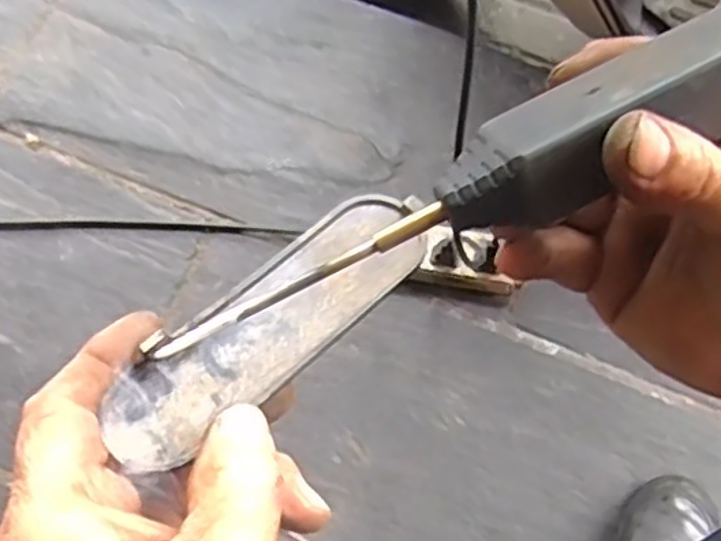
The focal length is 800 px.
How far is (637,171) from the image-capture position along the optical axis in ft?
0.70

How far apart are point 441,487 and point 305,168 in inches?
14.34

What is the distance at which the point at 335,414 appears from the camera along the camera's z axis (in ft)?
2.54

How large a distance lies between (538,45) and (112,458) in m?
1.17

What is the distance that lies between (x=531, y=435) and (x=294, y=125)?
41.9cm

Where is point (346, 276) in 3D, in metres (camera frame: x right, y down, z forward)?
(-0.005, 0.002, 0.271)

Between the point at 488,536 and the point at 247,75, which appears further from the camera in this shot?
the point at 247,75

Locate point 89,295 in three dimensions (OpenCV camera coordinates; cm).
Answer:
(-27.5, 2.6, 82.7)

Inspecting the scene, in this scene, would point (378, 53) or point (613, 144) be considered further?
point (378, 53)

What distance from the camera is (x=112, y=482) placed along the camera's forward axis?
0.736 ft

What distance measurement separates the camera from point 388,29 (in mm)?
920

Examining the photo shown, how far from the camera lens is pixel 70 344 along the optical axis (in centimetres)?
81.4

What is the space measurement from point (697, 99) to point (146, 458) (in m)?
0.19

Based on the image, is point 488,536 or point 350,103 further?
point 350,103

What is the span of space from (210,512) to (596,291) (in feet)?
0.52

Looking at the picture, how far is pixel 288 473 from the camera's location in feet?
0.80

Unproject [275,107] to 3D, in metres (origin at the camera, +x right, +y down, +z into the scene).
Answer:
(-0.094, -0.181, 0.898)

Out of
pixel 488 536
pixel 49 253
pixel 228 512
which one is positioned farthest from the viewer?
pixel 49 253

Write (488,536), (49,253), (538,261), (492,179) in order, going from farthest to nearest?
(49,253) > (488,536) > (538,261) > (492,179)

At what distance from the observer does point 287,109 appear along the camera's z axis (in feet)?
2.94

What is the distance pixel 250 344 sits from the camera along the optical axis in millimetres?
257

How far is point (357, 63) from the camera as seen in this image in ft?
2.98

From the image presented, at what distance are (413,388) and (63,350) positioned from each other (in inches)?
13.83
